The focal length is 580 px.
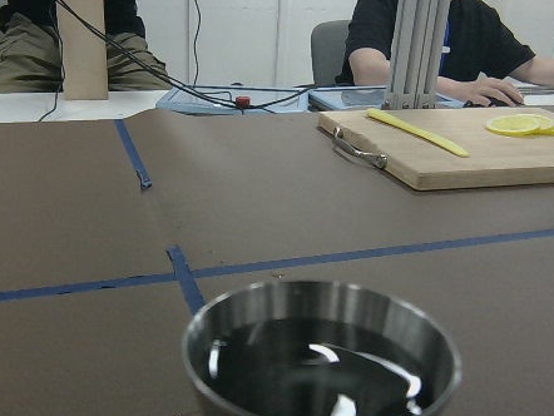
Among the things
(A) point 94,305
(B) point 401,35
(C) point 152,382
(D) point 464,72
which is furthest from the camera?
(D) point 464,72

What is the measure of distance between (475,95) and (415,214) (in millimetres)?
985

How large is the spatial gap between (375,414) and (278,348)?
0.042m

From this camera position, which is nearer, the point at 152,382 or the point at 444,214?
the point at 152,382

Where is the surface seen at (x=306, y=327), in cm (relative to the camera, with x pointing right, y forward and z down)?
(1.1, 22.6, 4.6)

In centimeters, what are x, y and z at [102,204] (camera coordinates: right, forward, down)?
(-14.0, 46.0, -0.3)

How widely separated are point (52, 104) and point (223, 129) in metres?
0.670

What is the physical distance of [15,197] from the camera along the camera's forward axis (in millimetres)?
464

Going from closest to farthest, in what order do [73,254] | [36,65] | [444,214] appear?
[73,254]
[444,214]
[36,65]

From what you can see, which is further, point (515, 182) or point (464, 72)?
point (464, 72)

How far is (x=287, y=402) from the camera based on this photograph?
20.9 cm

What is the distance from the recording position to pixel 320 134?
692mm

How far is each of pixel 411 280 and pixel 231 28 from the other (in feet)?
7.942

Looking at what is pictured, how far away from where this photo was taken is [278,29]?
2.702 meters

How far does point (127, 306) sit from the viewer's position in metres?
0.325

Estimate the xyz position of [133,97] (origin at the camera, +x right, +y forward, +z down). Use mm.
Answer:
(-329, 1324, -254)

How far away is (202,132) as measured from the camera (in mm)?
674

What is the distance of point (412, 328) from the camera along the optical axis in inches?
8.55

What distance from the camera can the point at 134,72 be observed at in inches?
61.36

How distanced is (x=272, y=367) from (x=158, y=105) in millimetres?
987

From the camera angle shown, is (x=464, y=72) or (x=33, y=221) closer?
(x=33, y=221)

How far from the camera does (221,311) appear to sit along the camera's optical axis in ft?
0.712

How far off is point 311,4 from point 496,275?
8.302ft
